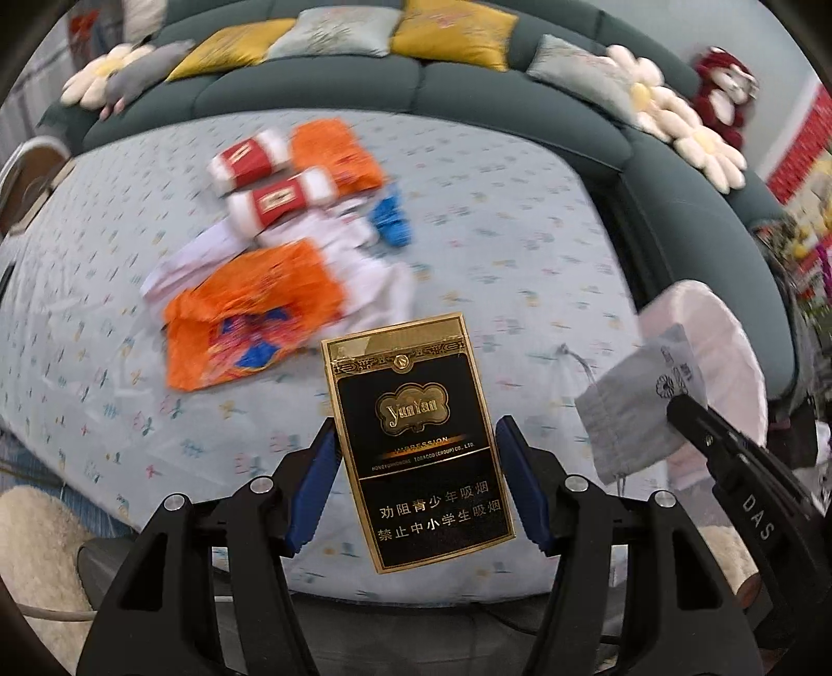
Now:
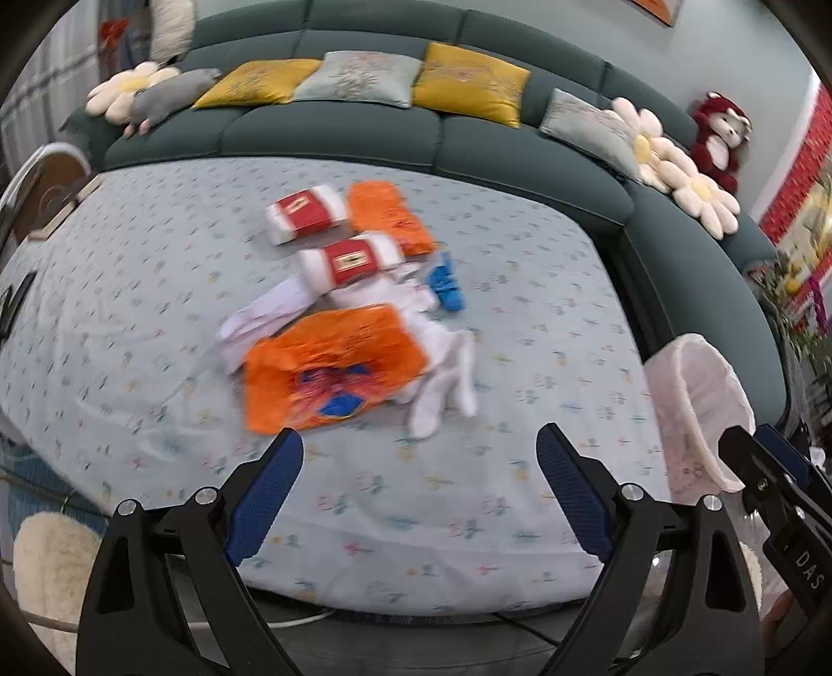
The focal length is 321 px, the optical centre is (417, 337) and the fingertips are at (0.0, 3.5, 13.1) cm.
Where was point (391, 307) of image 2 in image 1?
[310, 242]
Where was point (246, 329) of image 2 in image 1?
[168, 282]
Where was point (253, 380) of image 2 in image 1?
[173, 334]
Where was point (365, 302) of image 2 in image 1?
[288, 240]
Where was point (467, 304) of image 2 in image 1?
[416, 238]
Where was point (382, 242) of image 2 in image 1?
[314, 176]
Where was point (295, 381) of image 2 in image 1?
[215, 333]
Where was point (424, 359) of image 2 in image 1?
[345, 298]
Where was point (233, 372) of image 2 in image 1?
[162, 328]
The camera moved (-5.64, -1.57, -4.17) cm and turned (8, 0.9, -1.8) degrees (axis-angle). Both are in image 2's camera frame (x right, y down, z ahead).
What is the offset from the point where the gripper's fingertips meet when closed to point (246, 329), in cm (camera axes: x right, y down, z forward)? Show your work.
Same point in image 1: (168, 282)
Lens distortion: too large to triangulate
Depth by eye ~ 23.2 cm
Right of the camera ~ -13.7 cm
Down from the camera ~ -0.6 cm
From the fingertips = (right, down, depth) - fingertips = (-13.7, -0.6, 23.2) - (0.0, 3.5, 13.1) = (-13.7, -4.1, 10.1) cm
Between the fingers? no
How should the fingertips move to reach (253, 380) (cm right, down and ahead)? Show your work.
Same point in image 1: (173, 334)
Lens distortion: too large to triangulate
Depth by eye ~ 22.7 cm
Right of the camera ~ -12.9 cm
Down from the camera ~ 3.4 cm
From the fingertips = (right, down, depth) - fingertips = (-12.9, 3.4, 22.7) - (0.0, 3.5, 13.1) = (-12.9, -0.1, 9.6) cm
Between the fingers? no
